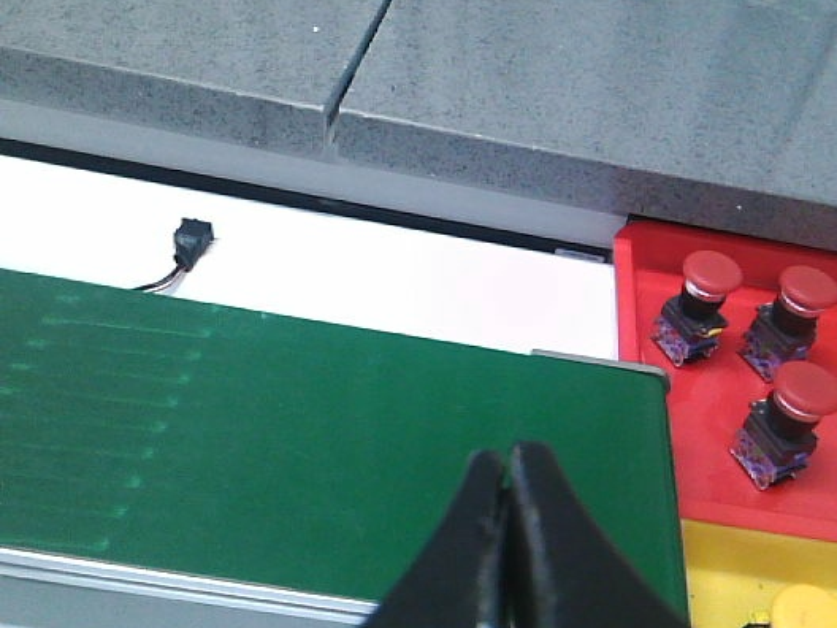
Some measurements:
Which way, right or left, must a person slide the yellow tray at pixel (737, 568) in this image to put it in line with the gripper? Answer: left
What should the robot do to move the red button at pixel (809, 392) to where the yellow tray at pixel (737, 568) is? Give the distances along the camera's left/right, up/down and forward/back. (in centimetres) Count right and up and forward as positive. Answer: -4, -9, 0
